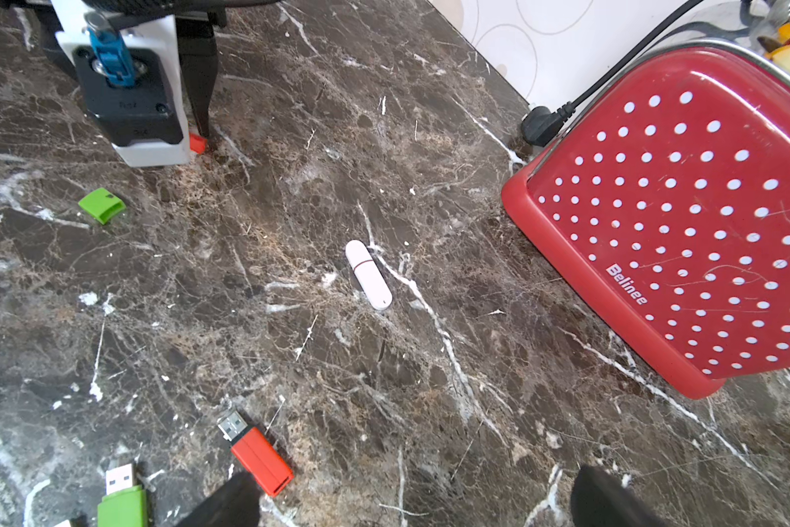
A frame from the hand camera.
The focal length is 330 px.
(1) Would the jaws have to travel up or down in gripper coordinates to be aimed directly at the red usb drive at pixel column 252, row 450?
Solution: down
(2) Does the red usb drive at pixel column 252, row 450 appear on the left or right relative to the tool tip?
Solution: left
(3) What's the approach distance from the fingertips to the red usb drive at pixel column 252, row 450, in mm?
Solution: 79
